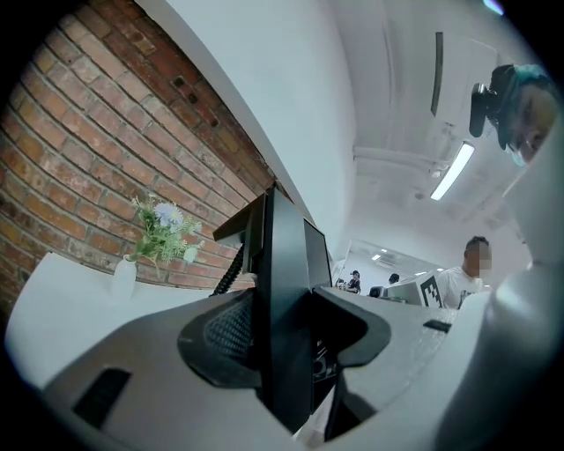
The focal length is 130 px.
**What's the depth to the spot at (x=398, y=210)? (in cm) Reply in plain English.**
Looks like 248 cm.

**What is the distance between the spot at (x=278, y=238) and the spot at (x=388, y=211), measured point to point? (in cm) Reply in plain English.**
I get 349 cm.

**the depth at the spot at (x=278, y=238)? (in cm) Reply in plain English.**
It's roughly 10 cm from the lens.

